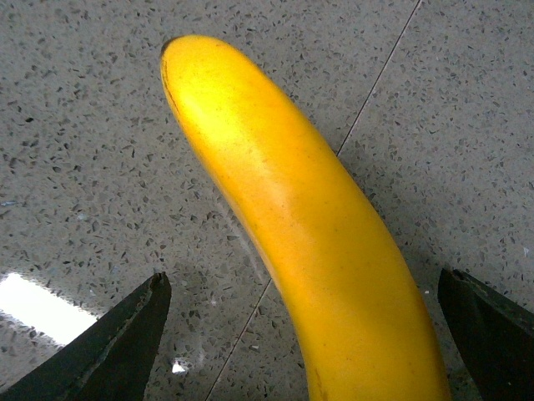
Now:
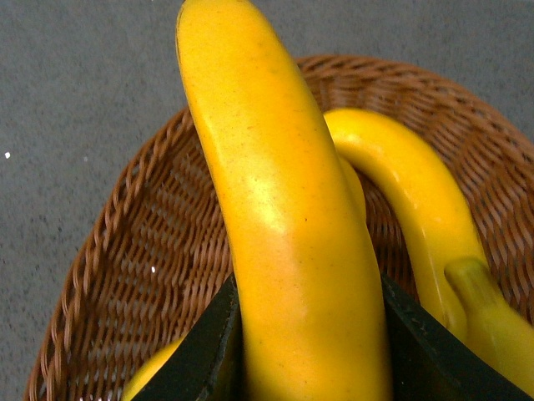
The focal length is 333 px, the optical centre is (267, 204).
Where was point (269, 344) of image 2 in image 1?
moved
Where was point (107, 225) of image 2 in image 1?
out of view
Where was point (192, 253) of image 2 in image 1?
out of view
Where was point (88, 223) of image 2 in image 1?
out of view
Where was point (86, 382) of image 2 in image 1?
out of view
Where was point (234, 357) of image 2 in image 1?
on the gripper
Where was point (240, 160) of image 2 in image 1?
moved
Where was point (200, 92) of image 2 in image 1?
moved
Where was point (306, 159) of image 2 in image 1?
moved
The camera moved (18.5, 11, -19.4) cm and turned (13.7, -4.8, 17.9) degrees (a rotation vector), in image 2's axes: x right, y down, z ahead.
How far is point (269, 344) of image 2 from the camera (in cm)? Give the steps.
Same point in image 1: it moved, so can't triangulate
Estimated depth ≈ 7.3 cm
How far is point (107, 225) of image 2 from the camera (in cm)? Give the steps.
Same point in image 1: out of view, so can't triangulate
Estimated depth ≈ 18.9 cm
